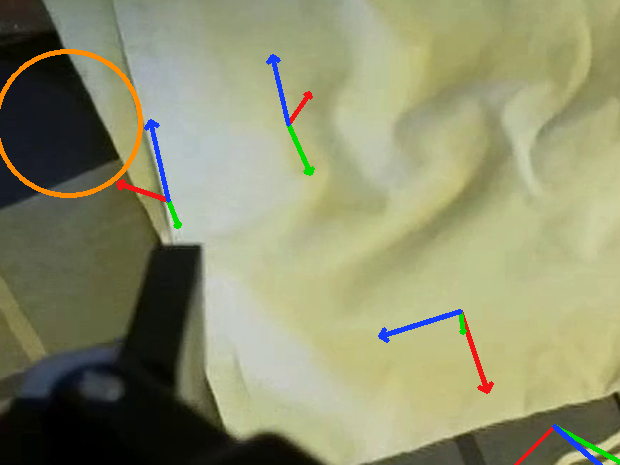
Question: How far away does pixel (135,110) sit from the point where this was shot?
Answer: Around 16.5 in

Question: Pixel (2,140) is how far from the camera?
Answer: Around 16.5 in

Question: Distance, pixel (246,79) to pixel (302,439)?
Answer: Around 6.4 in

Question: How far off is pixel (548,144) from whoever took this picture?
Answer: Around 15.8 in

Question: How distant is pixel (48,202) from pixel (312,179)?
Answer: Around 4.3 in

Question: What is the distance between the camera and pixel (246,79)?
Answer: Around 16.4 in

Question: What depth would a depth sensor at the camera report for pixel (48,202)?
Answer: Around 16.9 in

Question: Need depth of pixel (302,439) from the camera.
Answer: Around 18.5 in

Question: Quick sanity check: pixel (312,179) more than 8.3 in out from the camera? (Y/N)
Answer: Y

